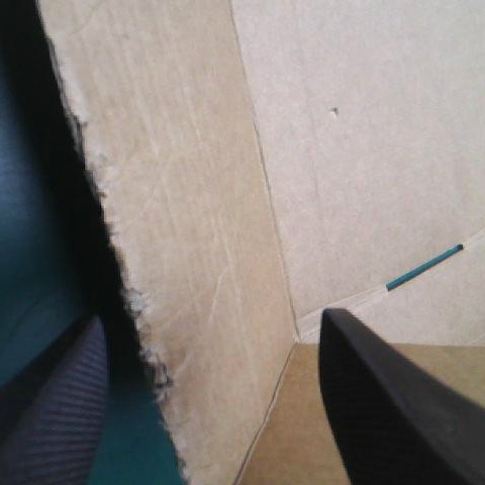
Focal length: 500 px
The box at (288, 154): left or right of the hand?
right
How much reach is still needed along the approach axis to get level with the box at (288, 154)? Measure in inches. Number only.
3.8
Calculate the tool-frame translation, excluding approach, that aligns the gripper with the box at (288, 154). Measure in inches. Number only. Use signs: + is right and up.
(1.3, 1.0)
